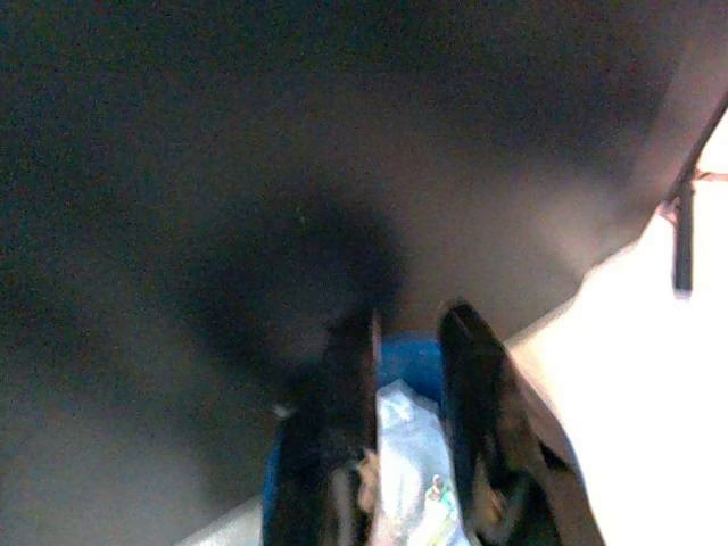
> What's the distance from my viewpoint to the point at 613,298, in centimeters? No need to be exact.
around 79 cm
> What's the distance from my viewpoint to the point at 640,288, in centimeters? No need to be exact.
around 79 cm
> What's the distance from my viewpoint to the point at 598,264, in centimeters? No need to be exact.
around 75 cm
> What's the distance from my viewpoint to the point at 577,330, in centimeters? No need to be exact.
around 76 cm
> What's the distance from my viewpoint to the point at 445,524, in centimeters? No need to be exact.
around 46 cm
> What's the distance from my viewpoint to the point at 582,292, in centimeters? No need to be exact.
around 78 cm
